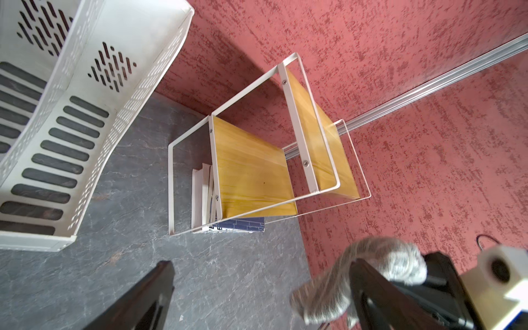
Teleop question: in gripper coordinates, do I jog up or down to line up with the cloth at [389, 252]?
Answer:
Down
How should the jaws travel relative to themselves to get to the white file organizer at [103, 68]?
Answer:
Left by 27 centimetres / up by 8 centimetres / forward by 29 centimetres
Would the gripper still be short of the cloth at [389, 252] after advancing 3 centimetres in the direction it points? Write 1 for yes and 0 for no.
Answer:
1
